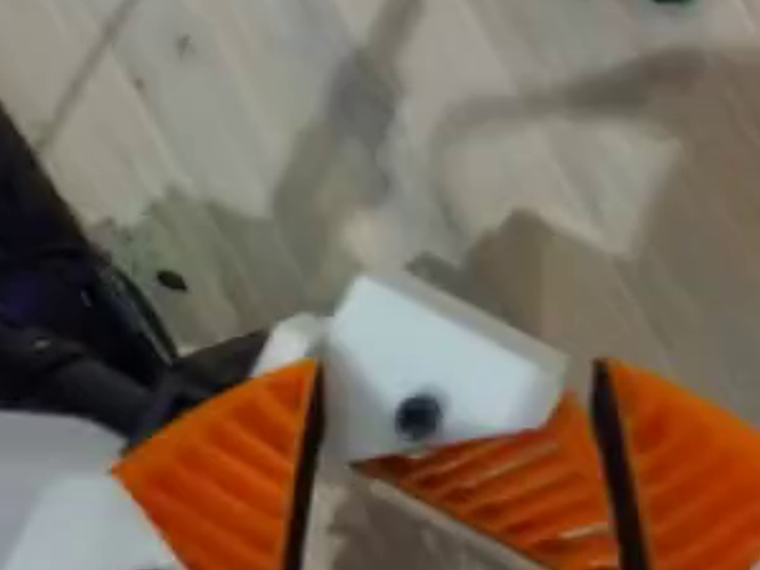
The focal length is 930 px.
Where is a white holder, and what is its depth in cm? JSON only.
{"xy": [416, 363], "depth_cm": 19.3}
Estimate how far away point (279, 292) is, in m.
0.392
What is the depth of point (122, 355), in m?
0.397
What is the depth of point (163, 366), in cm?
40.1
